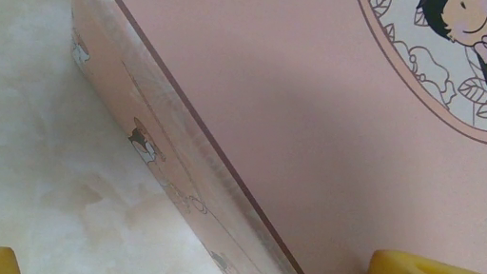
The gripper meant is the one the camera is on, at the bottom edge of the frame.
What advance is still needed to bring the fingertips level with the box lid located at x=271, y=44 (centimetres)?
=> 2.5
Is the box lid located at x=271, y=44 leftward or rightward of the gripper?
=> right
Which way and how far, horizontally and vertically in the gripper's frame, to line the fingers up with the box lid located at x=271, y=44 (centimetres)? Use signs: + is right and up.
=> [2.0, 5.1]
